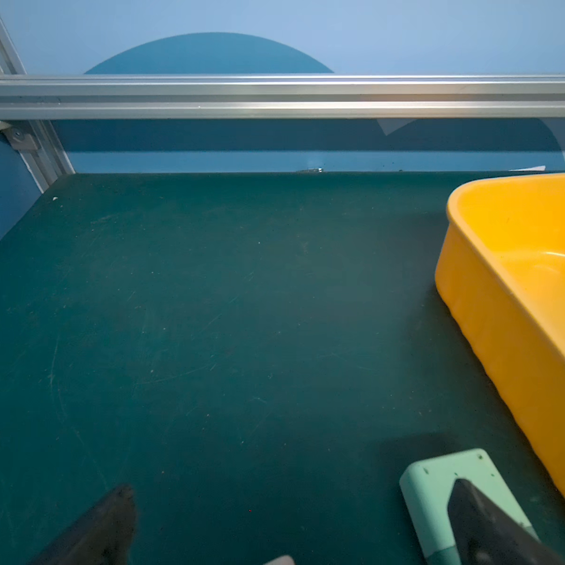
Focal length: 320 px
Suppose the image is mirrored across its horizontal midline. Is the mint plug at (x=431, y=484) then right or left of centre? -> right
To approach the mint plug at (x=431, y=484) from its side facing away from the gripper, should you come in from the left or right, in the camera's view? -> right
